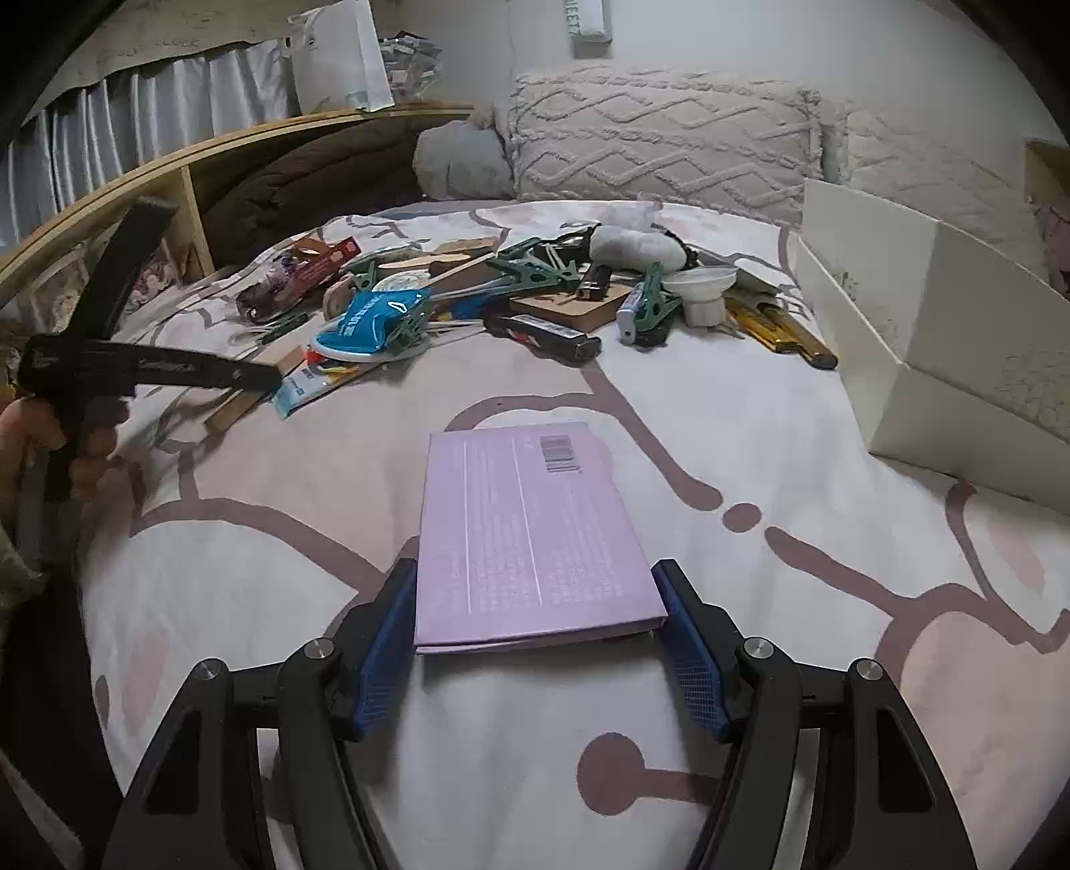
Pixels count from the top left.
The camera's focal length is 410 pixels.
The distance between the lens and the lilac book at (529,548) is four inches.
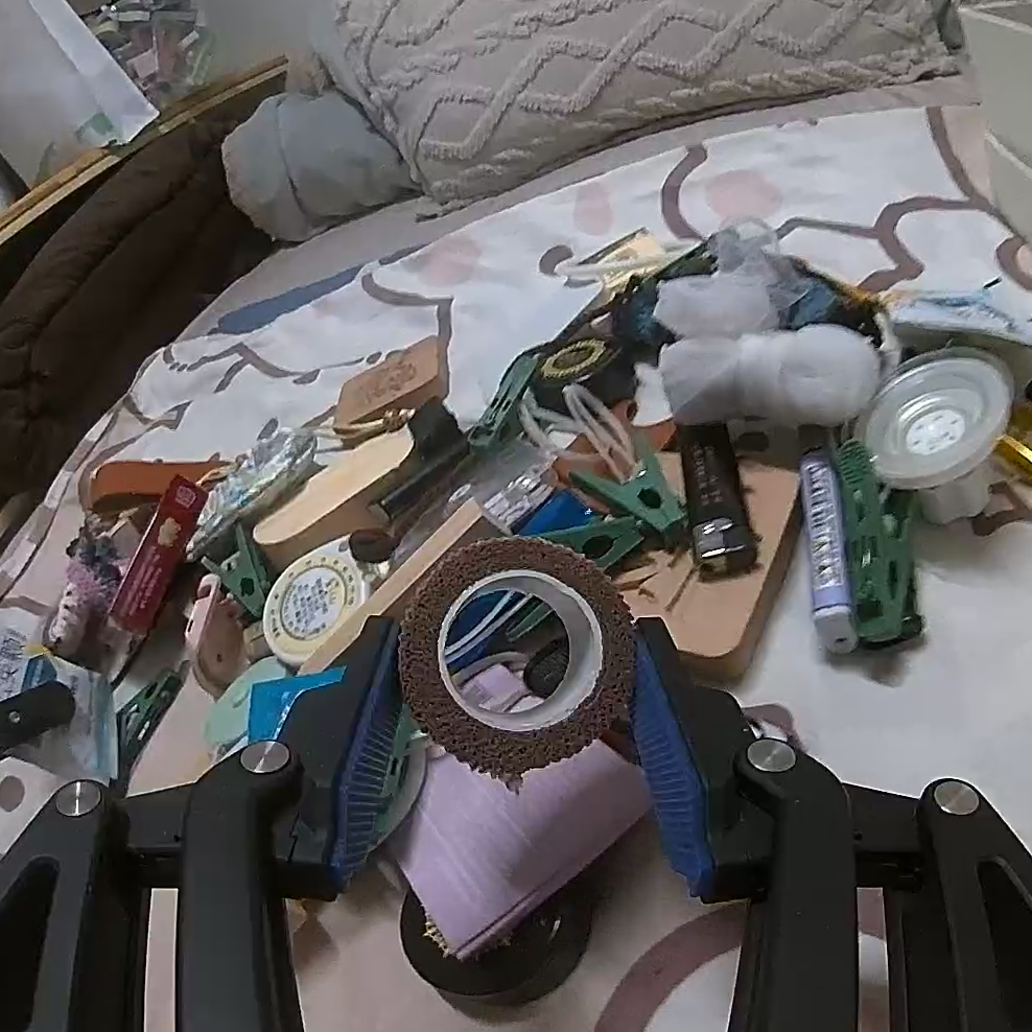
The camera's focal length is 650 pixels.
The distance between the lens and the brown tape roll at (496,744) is four inches.
